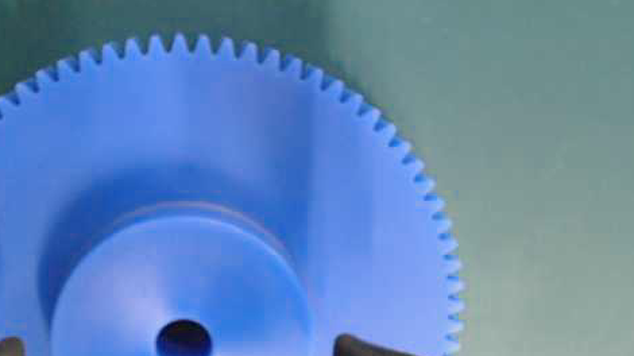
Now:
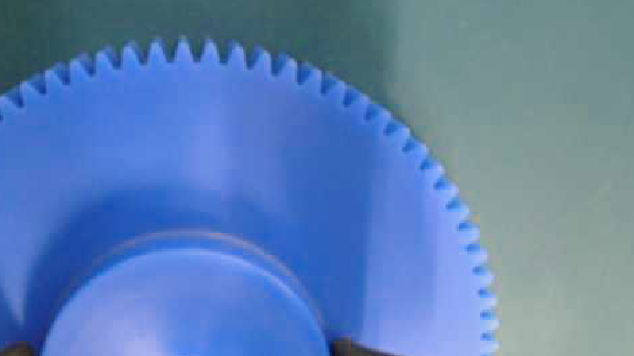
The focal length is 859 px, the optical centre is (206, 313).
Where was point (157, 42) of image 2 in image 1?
[156, 35]
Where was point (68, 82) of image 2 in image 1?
[78, 71]
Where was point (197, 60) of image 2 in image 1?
[192, 50]
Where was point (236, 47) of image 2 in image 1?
[226, 39]
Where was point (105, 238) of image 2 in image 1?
[111, 208]
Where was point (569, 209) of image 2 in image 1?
[525, 184]
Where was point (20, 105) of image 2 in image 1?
[36, 91]
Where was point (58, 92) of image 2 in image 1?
[69, 80]
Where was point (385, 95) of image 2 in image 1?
[357, 82]
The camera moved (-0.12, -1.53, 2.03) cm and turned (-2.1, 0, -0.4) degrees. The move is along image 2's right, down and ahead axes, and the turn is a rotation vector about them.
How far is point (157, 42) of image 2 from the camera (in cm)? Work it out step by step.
Same point in image 1: (156, 35)
Lens distortion: small
Corrected for the turn = (156, 35) rotated by (2.1, 0, 0.4) degrees = (157, -1)
Disparity in y = -1 - 42 = -43 px
Pixels from centre = -1 - 313 = -314 px
Depth = (focal length · move down - pixels from centre · move ahead) / disparity = (859 · (-1.53) - (-314) · 2.03) / (-43) = (-1314.27 - (-637.42)) / (-43) = -676.85 / (-43) = 15.7 cm
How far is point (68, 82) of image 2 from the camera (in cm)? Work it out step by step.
Same point in image 1: (78, 71)
Lens distortion: small
Corrected for the turn = (78, 71) rotated by (2.1, 0, 0.4) degrees = (78, 36)
Disparity in y = 36 - 82 = -46 px
Pixels from centre = 36 - 313 = -277 px
Depth = (focal length · move down - pixels from centre · move ahead) / disparity = (859 · (-1.53) - (-277) · 2.03) / (-46) = (-1314.27 - (-562.31)) / (-46) = -751.96 / (-46) = 16.3 cm
